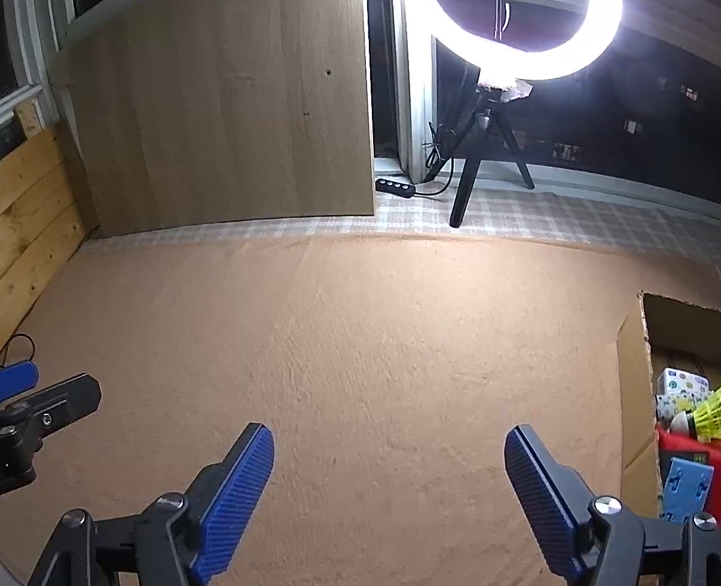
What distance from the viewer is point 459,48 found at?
36.7cm

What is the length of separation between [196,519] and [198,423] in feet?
0.847

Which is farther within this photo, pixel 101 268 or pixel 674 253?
pixel 101 268

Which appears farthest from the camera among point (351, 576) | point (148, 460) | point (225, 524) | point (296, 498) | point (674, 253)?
point (674, 253)

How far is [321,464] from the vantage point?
251 millimetres

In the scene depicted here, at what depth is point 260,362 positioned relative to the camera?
330 mm

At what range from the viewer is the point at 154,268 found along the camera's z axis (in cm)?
47.6

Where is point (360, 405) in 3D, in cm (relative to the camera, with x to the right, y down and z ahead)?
(-0.1, 8.9, 28.6)

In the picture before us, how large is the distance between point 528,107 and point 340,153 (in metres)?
0.299

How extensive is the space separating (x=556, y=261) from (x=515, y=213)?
112mm

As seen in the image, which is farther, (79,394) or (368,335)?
(368,335)

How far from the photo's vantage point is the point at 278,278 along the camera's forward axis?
1.365 feet

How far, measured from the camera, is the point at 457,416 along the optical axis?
0.876 ft

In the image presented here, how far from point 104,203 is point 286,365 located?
0.513 m

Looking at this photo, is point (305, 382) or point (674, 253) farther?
point (674, 253)

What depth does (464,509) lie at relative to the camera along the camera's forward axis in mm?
212

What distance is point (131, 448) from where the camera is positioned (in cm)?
27.1

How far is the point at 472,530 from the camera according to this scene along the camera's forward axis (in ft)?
0.657

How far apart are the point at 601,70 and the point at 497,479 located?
1.885 ft

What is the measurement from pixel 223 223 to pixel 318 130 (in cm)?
20.5

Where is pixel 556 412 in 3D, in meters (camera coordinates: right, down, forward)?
(0.156, 0.093, 0.254)

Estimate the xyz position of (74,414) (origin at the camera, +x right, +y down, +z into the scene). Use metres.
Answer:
(-0.147, 0.055, 0.139)

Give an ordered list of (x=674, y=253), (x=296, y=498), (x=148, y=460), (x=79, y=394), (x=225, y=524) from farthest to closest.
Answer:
1. (x=674, y=253)
2. (x=148, y=460)
3. (x=296, y=498)
4. (x=79, y=394)
5. (x=225, y=524)
